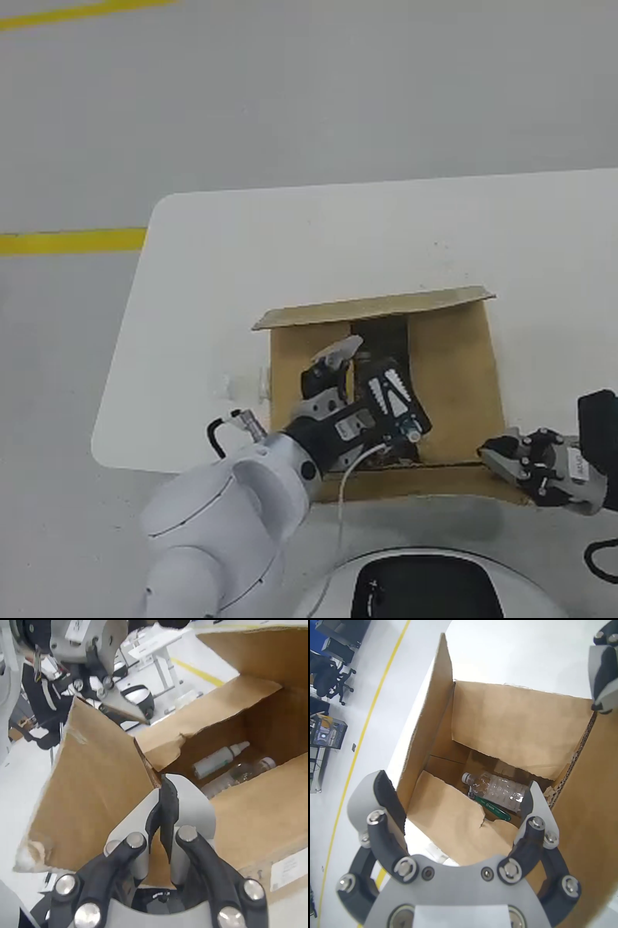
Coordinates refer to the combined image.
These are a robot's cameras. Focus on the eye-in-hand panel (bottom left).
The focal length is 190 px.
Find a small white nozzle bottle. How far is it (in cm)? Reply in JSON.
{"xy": [220, 758], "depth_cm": 40.7}
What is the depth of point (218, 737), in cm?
40.0
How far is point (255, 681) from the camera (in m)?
0.303
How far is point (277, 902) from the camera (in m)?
0.239
